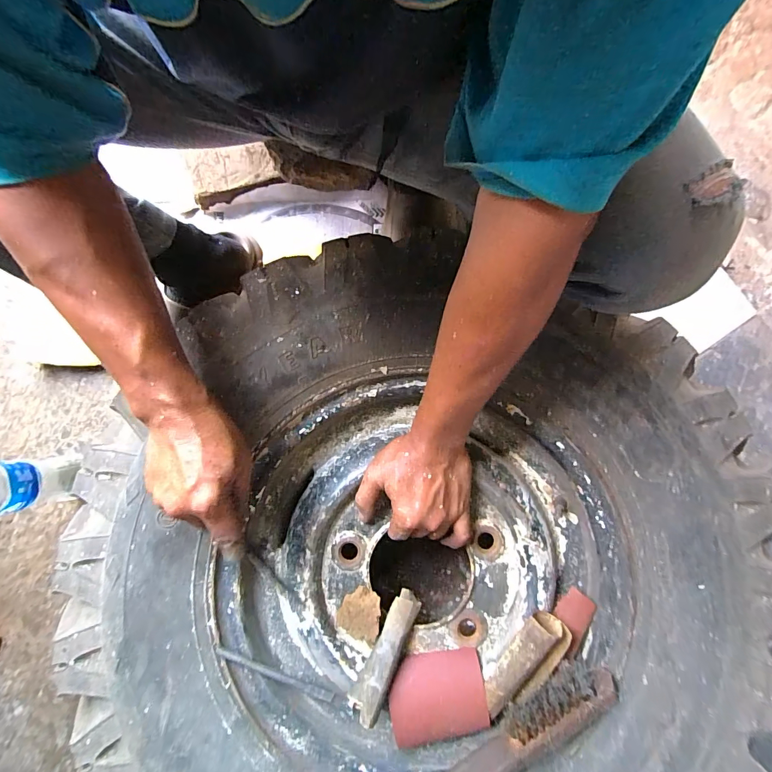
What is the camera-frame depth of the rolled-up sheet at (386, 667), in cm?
40.1
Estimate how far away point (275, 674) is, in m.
0.403
